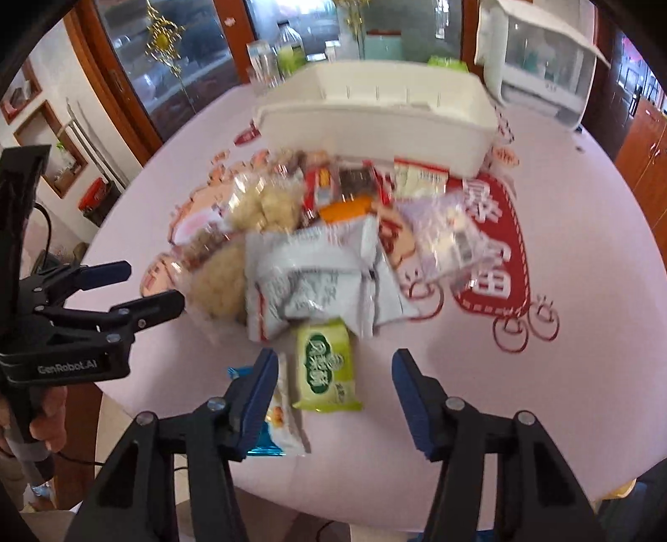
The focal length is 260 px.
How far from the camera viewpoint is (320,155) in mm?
283

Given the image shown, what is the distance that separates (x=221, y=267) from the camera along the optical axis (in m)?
0.216

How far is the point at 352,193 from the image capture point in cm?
26.0

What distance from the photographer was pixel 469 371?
17.3 cm

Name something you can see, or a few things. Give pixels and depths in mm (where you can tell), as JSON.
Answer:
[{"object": "white appliance", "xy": [539, 61]}, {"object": "silver-white packet", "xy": [321, 284], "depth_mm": 182}, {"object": "blue-edged packet", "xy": [279, 422], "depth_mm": 158}, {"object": "green packet", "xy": [328, 368], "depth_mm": 175}]

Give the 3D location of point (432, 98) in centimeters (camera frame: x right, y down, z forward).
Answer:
(18.5, -32.7, 37.7)

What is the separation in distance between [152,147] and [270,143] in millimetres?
1157

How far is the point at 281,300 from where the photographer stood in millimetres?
179

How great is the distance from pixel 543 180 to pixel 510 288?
0.735 ft

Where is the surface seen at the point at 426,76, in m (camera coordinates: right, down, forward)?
(0.166, -0.354, 0.343)

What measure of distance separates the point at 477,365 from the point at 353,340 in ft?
0.349

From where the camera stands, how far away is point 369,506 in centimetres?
12.9

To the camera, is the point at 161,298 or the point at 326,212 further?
the point at 326,212

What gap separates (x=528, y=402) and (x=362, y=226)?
0.678 ft

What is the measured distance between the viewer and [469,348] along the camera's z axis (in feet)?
0.597

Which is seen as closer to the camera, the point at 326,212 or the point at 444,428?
the point at 444,428

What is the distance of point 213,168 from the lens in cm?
37.0

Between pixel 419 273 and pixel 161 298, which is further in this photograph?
pixel 419 273
